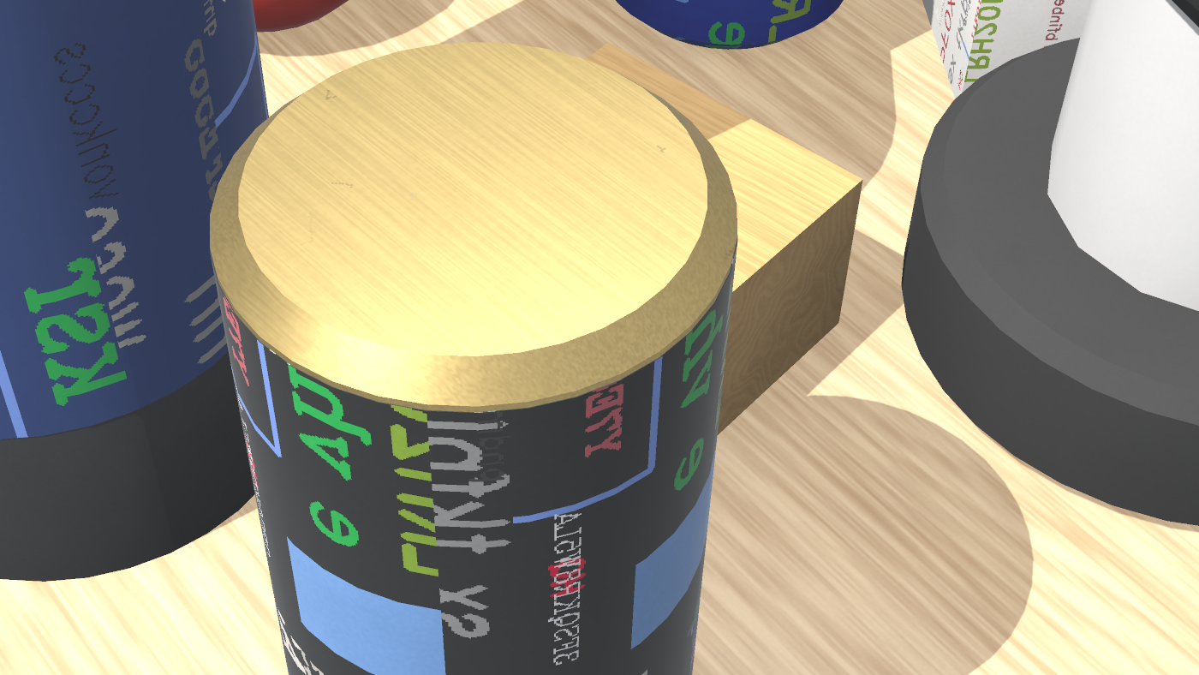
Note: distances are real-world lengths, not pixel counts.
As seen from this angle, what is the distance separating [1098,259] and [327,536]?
17.6 cm

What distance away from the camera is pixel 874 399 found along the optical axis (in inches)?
14.39

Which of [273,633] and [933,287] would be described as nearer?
[273,633]

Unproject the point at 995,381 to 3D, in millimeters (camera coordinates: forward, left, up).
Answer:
(345, -75, -8)

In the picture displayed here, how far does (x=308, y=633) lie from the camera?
25.6cm

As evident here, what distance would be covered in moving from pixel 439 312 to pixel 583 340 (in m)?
0.02

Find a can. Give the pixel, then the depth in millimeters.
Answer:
(480,363), 205 millimeters

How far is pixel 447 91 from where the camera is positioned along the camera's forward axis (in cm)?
23.7

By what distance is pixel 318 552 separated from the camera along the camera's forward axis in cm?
23.6

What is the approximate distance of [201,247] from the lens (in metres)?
0.30

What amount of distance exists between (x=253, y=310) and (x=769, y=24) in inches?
9.62

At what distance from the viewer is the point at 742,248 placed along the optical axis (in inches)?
13.26

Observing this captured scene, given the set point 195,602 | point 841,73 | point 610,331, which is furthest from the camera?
point 841,73

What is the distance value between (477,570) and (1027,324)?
0.15 metres

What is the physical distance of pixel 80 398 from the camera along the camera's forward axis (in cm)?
29.9

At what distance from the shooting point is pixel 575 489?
0.22 meters

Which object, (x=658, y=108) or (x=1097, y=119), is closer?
(x=658, y=108)

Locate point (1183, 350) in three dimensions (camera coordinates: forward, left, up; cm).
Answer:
(32.8, -10.6, -0.2)
